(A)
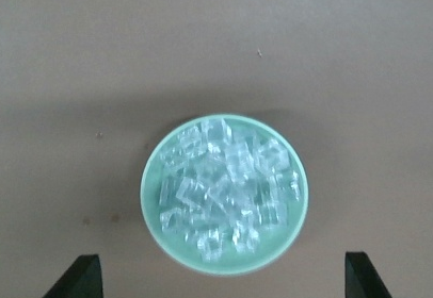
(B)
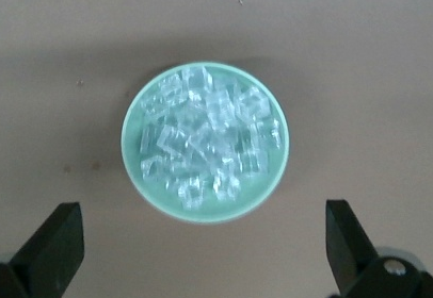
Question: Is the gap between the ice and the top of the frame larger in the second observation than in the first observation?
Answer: No.

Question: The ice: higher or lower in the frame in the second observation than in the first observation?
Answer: Higher.

